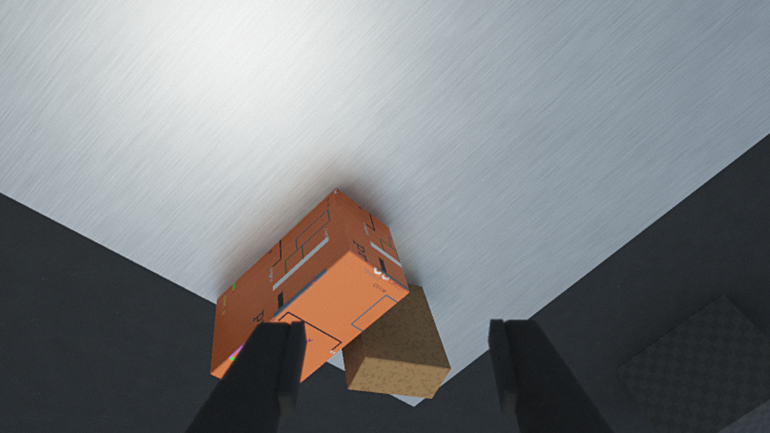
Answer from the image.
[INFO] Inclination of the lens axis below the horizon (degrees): 54
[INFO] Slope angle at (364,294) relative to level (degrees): 0
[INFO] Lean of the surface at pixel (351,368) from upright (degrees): 0
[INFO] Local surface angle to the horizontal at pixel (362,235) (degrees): 90
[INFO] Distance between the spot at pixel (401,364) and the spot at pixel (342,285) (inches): 3
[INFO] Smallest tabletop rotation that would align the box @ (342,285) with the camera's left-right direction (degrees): 43
